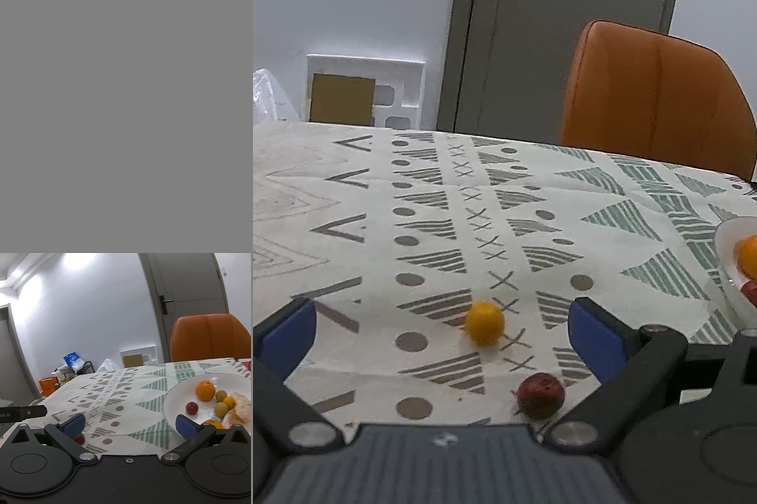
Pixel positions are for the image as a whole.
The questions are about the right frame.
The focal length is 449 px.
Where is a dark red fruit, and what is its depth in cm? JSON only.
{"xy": [540, 394], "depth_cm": 21.0}
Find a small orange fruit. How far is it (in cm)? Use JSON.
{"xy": [485, 323], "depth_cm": 25.5}
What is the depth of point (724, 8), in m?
1.23
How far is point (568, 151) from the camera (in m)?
0.54
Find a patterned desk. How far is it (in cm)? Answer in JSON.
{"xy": [268, 229], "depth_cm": 32.7}
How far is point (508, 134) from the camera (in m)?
1.81
